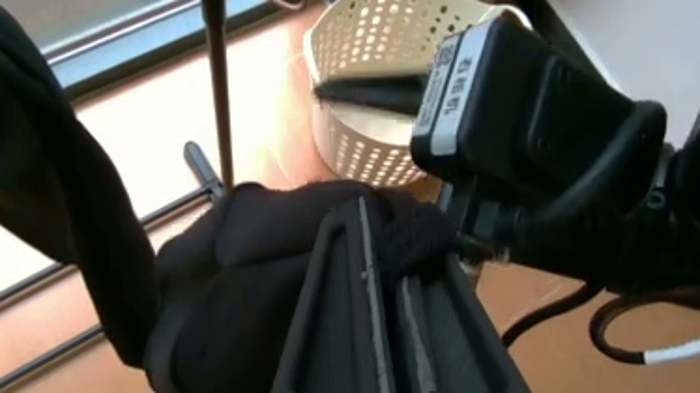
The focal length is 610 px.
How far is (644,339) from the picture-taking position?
4.879ft

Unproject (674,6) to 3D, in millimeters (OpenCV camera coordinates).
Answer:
(736, -429, 1430)

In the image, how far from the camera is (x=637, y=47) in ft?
5.128

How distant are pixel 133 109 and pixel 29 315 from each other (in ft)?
1.789

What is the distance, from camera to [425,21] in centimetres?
147.3

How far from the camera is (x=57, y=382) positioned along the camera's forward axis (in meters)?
1.252

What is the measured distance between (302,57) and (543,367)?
994 mm

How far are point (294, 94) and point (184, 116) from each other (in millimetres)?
287

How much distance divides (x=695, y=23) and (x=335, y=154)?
849 mm

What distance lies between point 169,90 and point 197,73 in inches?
3.34

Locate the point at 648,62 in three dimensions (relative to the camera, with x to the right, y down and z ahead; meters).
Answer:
(0.735, -0.327, 1.544)

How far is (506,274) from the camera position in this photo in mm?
1488

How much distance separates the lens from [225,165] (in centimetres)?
113.5

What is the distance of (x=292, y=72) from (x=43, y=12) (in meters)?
0.599

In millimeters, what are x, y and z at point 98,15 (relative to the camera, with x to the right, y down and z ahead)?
(-614, -439, 1499)

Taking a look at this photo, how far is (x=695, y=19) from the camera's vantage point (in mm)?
1393

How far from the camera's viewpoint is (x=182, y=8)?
1.583 meters

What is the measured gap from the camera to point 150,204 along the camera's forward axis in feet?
4.628
